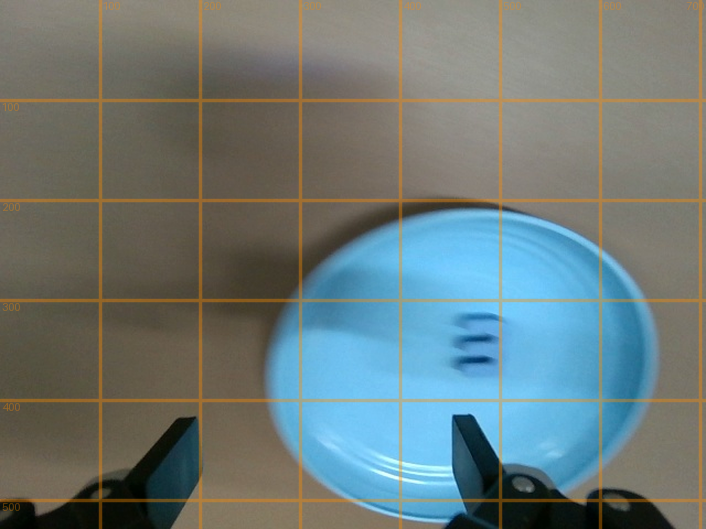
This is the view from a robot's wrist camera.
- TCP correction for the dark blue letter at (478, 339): right 0.078 meters and up 0.012 meters
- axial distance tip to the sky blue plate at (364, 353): 0.072 meters
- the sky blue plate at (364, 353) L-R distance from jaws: right 0.017 meters
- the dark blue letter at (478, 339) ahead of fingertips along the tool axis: 0.069 meters
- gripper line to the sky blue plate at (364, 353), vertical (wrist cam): up 0.003 meters
